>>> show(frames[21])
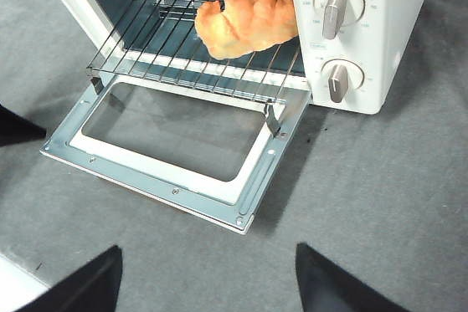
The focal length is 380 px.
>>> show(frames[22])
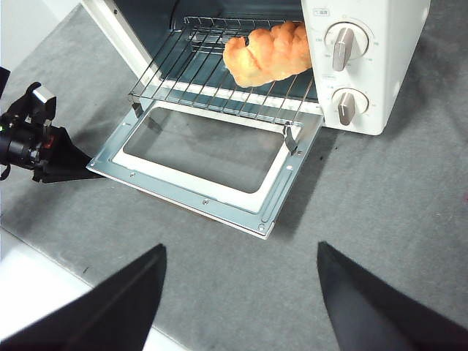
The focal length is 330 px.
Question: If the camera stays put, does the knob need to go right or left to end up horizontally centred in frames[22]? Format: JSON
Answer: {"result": "left"}

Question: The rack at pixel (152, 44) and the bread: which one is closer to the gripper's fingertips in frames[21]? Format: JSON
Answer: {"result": "bread"}

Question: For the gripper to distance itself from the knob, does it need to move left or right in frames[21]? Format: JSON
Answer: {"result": "left"}

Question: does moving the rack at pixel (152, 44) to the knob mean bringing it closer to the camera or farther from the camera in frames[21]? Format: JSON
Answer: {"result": "closer"}

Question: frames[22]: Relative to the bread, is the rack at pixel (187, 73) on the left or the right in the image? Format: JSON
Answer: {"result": "left"}

